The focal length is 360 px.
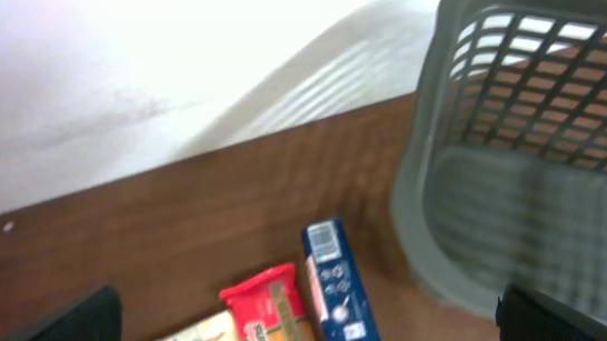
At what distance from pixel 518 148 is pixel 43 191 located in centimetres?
70.7

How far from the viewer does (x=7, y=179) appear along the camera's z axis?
0.53 metres

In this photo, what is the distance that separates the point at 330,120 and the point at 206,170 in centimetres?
21.7

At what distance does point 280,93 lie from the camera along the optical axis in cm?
52.6

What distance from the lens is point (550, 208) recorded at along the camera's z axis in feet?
1.51

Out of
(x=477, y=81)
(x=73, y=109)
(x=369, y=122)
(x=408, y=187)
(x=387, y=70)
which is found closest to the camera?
(x=408, y=187)

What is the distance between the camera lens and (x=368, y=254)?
1.612 feet

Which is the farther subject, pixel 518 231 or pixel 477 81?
pixel 518 231

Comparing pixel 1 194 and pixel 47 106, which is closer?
pixel 47 106

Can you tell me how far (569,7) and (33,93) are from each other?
21.88 inches

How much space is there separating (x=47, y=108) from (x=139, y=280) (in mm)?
251

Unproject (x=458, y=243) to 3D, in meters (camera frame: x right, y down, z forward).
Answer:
(0.202, 0.095, 0.456)

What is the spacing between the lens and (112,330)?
87 mm

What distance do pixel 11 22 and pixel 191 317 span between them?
0.38 metres

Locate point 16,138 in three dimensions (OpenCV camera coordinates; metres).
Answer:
(-0.358, -0.040, 0.467)

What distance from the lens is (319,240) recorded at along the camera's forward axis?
0.43m

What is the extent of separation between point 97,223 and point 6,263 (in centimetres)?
13.9

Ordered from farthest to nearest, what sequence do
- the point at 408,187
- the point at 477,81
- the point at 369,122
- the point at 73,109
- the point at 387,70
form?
1. the point at 369,122
2. the point at 387,70
3. the point at 73,109
4. the point at 477,81
5. the point at 408,187

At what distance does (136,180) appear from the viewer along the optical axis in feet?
1.94

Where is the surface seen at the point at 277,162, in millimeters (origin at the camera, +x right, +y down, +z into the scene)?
(-40, -12, 574)

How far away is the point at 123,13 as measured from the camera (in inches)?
14.39

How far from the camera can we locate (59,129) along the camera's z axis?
0.47m

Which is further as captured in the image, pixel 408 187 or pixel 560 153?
pixel 560 153
